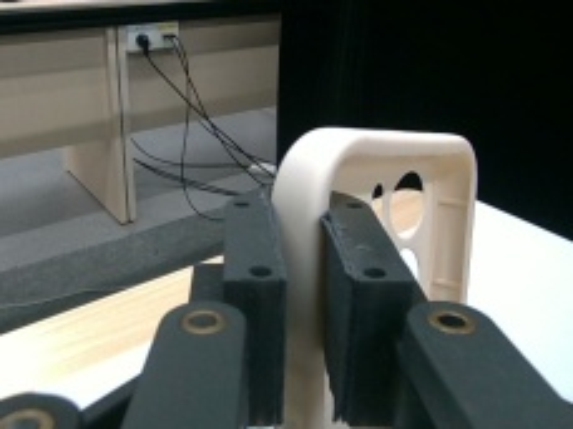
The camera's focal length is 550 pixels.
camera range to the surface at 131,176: 1.82 meters.
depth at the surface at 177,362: 0.06 meters.
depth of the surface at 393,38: 1.39 meters.
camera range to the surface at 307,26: 1.43 meters.
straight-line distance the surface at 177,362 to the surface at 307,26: 1.46 meters.
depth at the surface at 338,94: 1.50 meters.
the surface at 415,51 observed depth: 1.35 meters.
